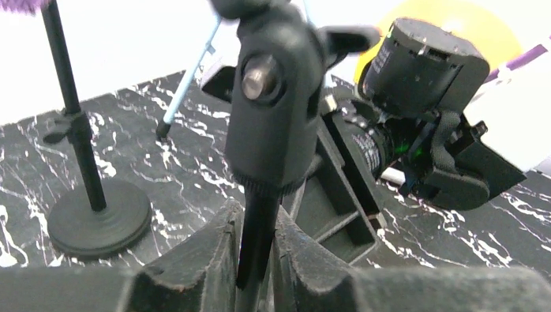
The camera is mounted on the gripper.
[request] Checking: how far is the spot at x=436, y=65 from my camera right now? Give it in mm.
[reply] Looking through the camera, the spot at x=436, y=65 is about 223 mm away.
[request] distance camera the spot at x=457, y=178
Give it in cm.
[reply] Looking through the camera, the spot at x=457, y=178 is about 26.1 cm away.
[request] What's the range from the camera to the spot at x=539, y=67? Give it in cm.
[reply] Measured from the camera, the spot at x=539, y=67 is 24.5 cm away.
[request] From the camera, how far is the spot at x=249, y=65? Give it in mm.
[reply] Measured from the camera, the spot at x=249, y=65 is 79 mm away.
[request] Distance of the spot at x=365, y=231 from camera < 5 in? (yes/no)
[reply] no
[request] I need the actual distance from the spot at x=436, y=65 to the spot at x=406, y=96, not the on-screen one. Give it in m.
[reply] Going straight from the spot at x=436, y=65 to the spot at x=406, y=96 covers 0.026 m.
